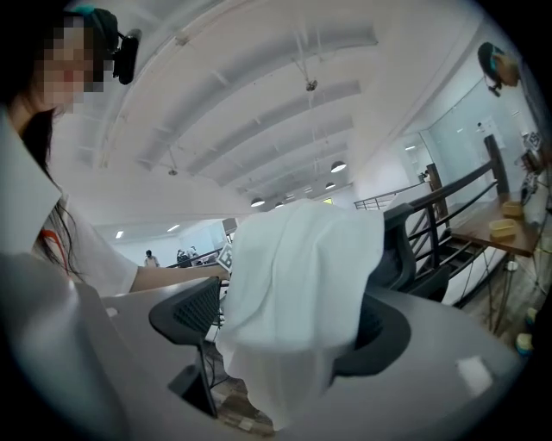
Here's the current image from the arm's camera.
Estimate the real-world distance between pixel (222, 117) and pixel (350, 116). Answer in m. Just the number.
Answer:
3.78
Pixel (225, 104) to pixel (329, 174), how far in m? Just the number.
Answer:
5.89
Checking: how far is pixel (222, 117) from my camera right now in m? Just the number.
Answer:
2.33
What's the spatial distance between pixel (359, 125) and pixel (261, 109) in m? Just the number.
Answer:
3.02
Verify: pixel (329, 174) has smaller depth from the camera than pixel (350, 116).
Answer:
no
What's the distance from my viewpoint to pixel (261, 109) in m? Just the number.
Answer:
2.49
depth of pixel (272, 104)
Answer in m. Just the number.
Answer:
2.41
